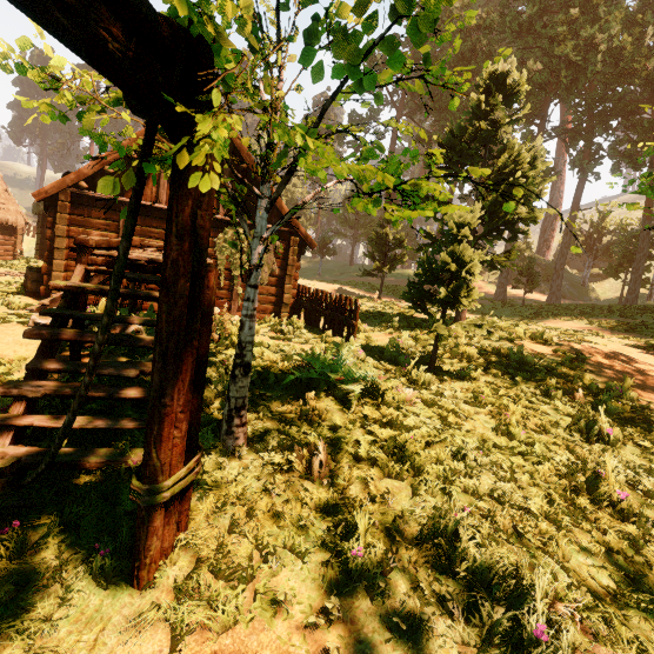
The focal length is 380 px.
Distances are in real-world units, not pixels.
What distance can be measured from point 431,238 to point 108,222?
1157 centimetres

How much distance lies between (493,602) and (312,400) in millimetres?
2859

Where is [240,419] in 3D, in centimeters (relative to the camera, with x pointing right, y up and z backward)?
(-94, -99, -407)

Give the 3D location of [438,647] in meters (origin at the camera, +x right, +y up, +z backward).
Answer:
(0.69, -2.00, -2.46)

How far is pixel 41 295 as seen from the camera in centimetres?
1188

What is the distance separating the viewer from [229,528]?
311 cm

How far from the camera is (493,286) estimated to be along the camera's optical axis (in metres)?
38.9

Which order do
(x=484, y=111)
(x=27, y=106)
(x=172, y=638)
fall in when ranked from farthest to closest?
(x=484, y=111), (x=27, y=106), (x=172, y=638)

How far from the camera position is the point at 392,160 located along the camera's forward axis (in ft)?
13.9

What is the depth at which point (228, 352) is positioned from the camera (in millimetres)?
6703

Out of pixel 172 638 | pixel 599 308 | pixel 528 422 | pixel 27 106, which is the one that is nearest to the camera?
pixel 172 638

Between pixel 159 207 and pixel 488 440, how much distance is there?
12.0 m

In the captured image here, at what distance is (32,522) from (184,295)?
2.46 m

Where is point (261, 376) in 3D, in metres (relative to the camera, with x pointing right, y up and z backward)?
(-1.01, -0.76, -5.78)

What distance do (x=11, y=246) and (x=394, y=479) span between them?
32.9 meters

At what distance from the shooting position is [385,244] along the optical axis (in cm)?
2597

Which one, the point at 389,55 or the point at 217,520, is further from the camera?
the point at 217,520

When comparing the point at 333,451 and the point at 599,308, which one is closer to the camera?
the point at 333,451

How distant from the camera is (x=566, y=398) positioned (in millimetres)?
8091

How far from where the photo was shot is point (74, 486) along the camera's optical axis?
3349 mm

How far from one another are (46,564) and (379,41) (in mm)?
4167

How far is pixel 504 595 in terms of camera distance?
9.41ft

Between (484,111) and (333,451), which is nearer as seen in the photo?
(333,451)
